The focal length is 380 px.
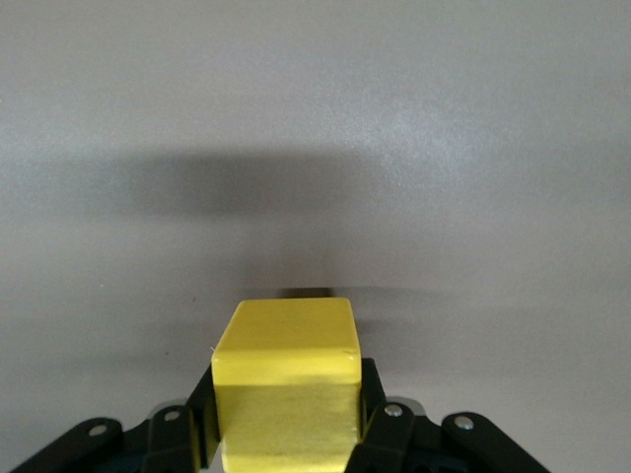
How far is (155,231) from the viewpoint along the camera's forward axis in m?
0.18

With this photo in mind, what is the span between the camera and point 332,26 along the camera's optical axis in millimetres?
163

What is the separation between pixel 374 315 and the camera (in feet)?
0.62

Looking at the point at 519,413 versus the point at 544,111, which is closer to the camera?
the point at 544,111

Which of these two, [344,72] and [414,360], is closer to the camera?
[344,72]

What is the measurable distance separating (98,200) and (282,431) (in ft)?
0.44

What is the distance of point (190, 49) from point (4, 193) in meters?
0.11

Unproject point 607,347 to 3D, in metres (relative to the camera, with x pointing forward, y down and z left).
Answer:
(0.189, 0.055, -0.145)

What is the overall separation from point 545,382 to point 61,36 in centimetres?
28.2

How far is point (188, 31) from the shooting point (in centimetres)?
16.5

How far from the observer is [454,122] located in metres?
0.17

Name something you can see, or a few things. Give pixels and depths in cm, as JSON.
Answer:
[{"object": "cube", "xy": [287, 387], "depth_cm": 13.2}]

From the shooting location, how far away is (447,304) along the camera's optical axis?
0.19 metres

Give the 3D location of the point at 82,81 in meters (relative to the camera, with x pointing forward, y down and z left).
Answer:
(0.169, -0.070, 0.106)

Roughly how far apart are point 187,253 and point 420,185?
0.376 ft

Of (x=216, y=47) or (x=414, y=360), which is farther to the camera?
(x=414, y=360)

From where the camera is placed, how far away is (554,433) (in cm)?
19.8

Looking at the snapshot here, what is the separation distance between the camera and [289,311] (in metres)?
0.17
